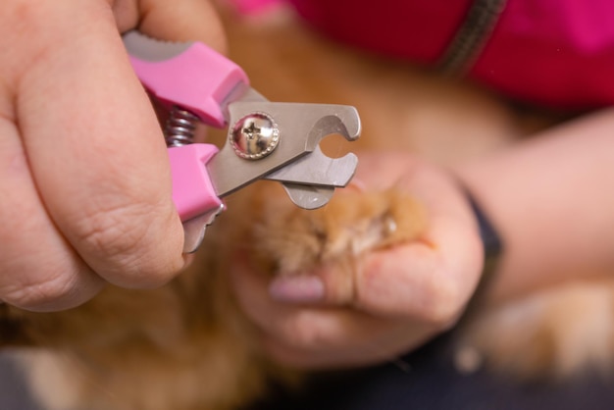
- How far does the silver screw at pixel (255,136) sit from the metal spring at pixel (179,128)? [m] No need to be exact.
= 0.02
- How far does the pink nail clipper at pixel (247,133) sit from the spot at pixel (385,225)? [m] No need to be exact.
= 0.07
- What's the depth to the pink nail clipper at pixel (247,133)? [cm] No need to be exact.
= 24
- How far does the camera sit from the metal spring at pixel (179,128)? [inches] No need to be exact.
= 10
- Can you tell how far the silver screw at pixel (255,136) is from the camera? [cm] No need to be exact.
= 24
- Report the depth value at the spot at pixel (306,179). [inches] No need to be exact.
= 9
